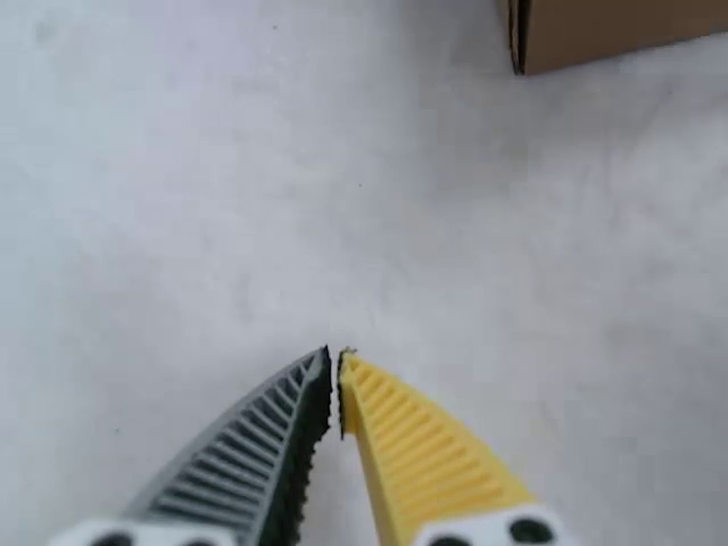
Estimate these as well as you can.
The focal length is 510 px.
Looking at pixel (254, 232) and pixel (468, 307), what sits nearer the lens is pixel (468, 307).
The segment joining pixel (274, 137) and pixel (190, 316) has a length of 69 mm.
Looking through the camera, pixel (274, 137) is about 183 mm away.
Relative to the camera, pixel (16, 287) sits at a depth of 192 mm.
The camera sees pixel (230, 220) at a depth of 179 mm.
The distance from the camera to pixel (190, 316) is 171 mm.
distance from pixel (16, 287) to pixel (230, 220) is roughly 88 mm
